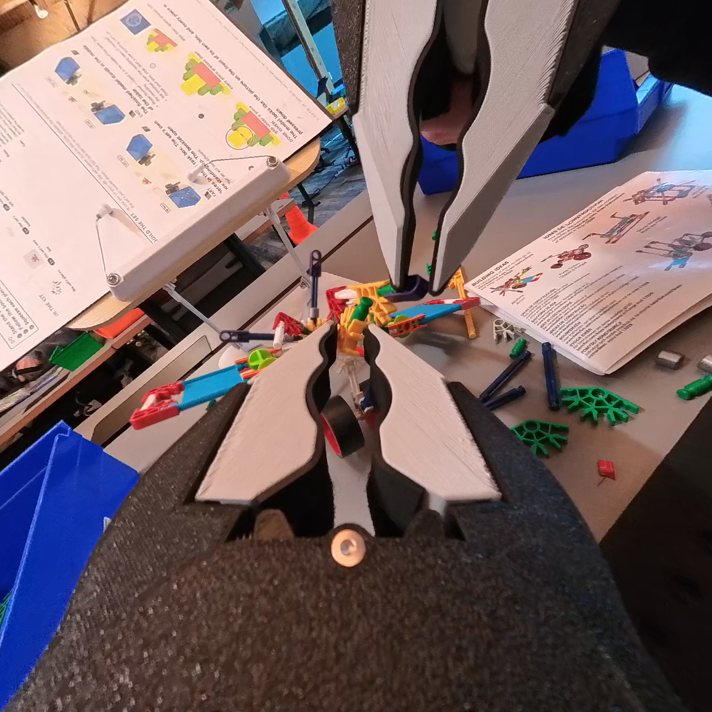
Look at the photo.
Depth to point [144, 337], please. Approximately 1881 mm
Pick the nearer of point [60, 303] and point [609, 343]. Point [609, 343]
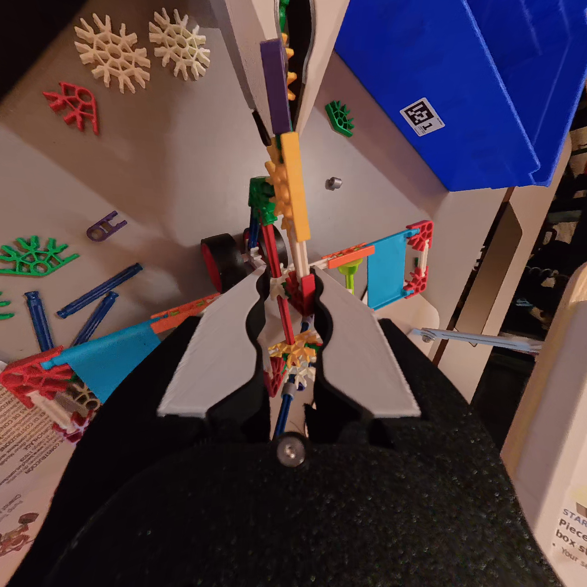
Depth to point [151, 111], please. Approximately 169 mm
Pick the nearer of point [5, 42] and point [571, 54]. Point [5, 42]
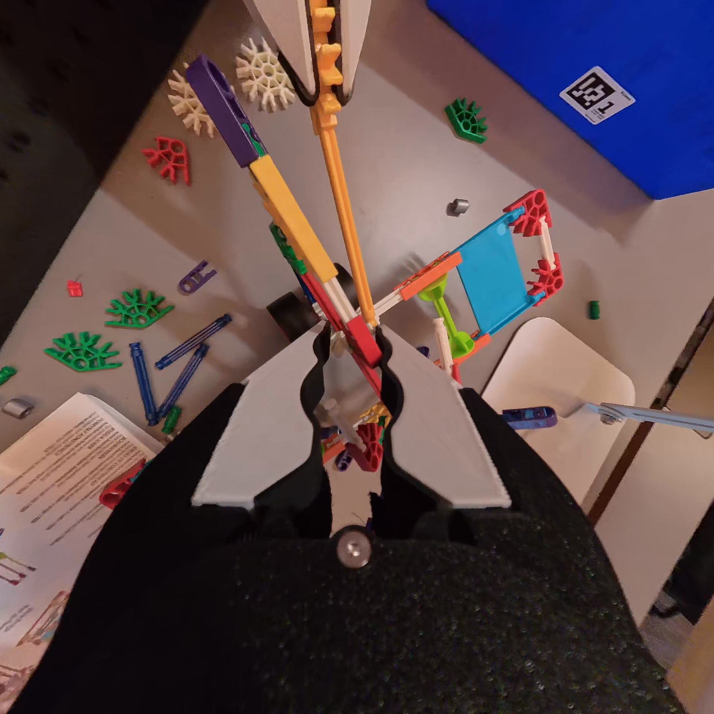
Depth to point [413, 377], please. Approximately 99 mm
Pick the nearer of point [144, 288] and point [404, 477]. Point [404, 477]
